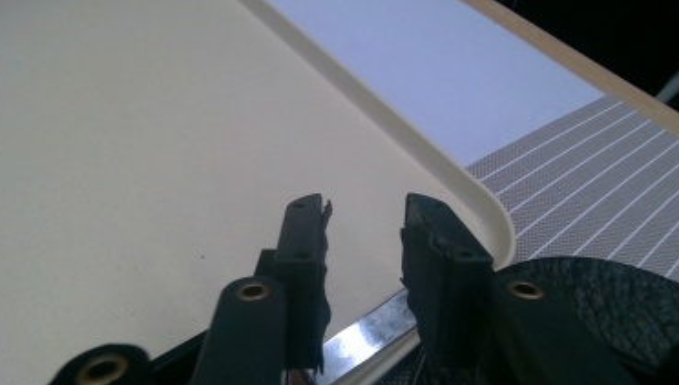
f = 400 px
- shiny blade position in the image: 367,334
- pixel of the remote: Not in view
